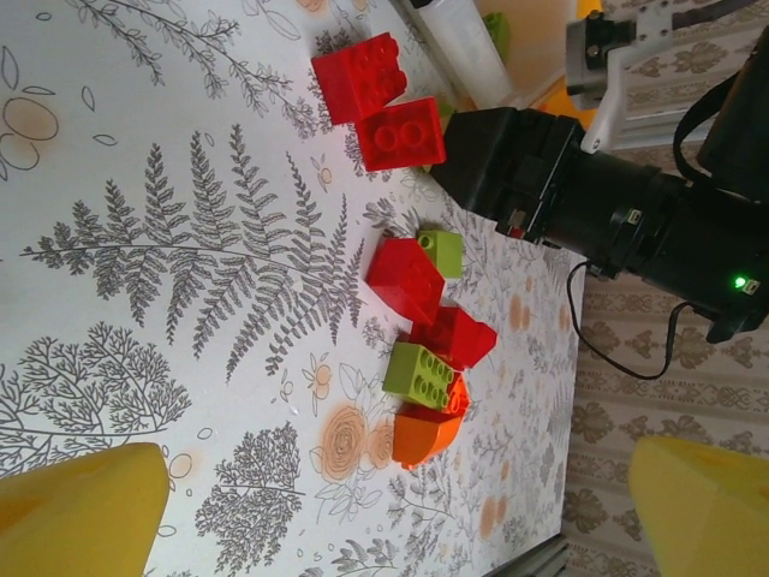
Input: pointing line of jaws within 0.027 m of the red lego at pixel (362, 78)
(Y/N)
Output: N.
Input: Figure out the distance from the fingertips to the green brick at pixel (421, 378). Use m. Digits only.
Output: 0.187
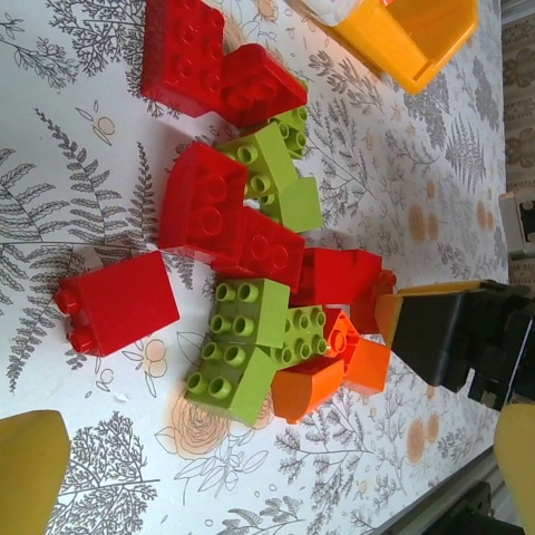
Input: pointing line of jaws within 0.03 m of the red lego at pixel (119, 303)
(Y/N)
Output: N.
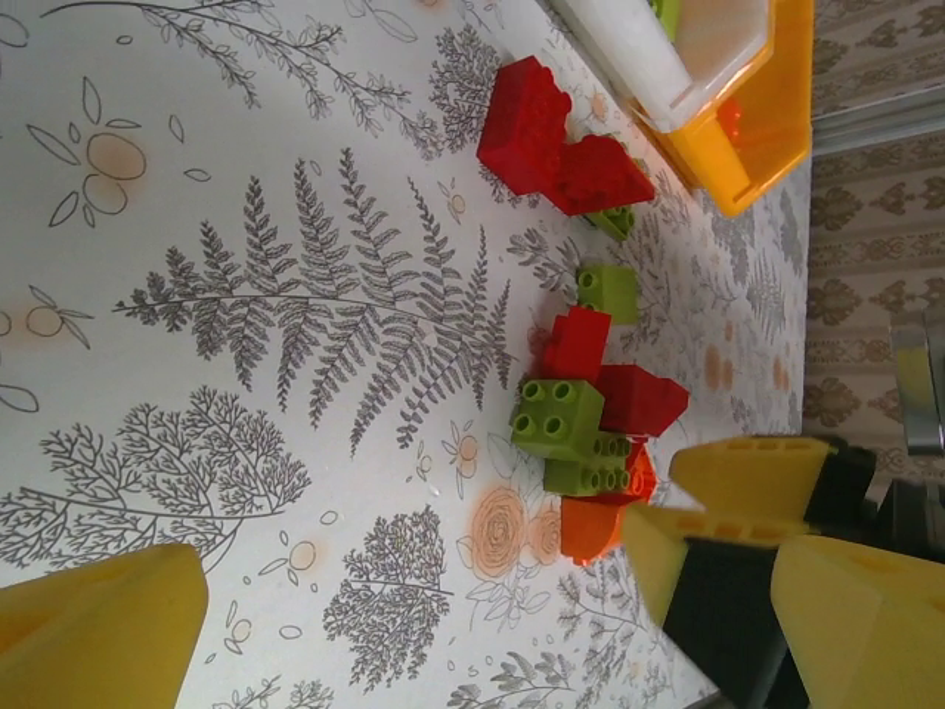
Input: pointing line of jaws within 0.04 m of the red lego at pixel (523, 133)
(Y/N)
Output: N.
